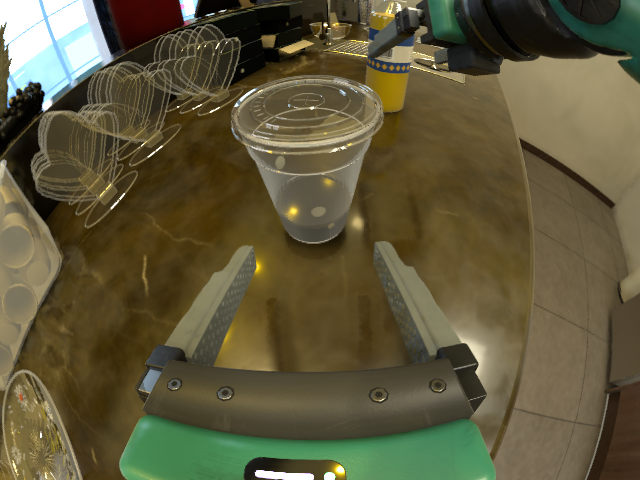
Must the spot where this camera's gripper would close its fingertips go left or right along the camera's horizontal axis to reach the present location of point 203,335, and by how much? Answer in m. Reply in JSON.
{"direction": "left", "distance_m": 0.041}

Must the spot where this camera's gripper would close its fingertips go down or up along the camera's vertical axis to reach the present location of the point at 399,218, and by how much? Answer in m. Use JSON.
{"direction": "up", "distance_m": 0.031}

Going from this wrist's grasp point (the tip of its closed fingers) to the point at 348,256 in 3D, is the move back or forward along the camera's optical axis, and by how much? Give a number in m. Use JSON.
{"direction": "forward", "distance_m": 0.048}

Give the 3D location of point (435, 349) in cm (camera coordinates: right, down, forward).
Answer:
(3.9, 3.7, 7.3)

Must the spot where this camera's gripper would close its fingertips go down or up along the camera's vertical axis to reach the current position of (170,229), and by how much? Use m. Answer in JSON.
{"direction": "up", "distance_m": 0.022}

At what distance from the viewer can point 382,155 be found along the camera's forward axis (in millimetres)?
290

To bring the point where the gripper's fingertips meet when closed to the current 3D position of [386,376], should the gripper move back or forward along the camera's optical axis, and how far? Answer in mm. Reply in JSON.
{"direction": "back", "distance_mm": 113}

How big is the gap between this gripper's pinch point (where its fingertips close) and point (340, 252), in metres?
0.055

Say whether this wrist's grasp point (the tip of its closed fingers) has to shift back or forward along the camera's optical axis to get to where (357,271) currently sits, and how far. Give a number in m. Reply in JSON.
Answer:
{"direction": "forward", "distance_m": 0.040}

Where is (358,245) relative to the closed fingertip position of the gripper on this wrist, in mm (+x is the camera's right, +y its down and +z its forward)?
(38, -5, 54)

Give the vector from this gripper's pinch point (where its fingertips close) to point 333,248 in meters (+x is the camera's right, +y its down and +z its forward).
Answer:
(0.016, -0.003, 0.053)

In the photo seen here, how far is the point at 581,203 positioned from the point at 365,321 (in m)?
2.831

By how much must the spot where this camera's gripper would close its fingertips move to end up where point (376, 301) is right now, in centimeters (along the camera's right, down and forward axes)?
(4.9, 3.9, 2.5)

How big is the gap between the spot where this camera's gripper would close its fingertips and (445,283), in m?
0.121

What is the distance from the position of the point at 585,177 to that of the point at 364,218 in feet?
10.228

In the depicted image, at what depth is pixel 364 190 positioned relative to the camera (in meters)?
0.258

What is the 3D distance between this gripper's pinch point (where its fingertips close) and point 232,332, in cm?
9.2

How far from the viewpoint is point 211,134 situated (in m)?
0.335

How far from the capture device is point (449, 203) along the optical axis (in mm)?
247

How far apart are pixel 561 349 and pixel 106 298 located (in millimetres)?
1832
